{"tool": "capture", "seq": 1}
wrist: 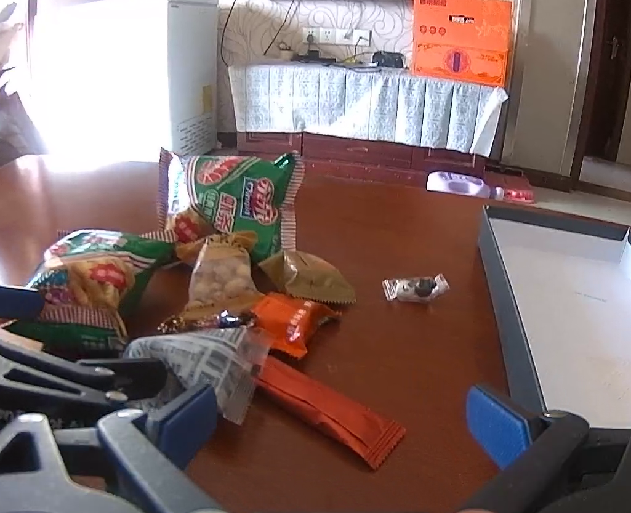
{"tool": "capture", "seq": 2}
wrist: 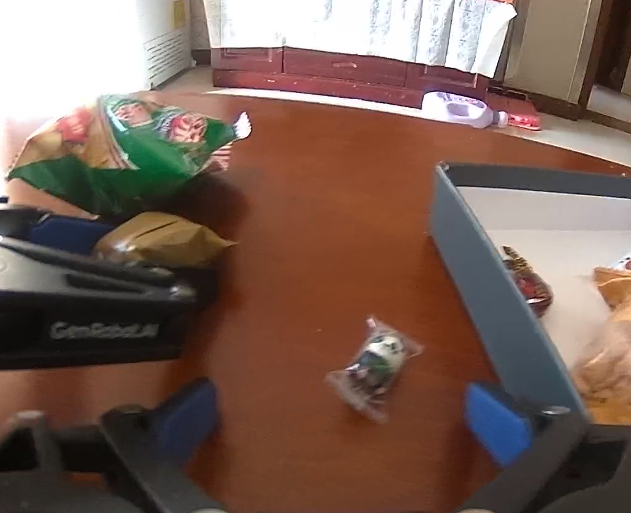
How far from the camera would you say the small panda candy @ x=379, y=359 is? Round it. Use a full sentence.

The small panda candy @ x=379, y=359 appears at a camera distance of 6 in.

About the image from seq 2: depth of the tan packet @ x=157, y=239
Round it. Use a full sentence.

The picture puts the tan packet @ x=157, y=239 at a depth of 8 in.

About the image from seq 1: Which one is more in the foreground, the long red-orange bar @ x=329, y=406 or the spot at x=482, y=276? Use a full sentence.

Of the long red-orange bar @ x=329, y=406 and the spot at x=482, y=276, the camera is closer to the long red-orange bar @ x=329, y=406.

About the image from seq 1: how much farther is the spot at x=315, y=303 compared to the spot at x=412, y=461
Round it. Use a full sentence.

Along the viewing axis, the spot at x=315, y=303 lies beyond the spot at x=412, y=461 by 4 in.

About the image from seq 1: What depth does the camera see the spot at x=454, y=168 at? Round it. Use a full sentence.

Judging by eye, the spot at x=454, y=168 is 76 in from the camera.

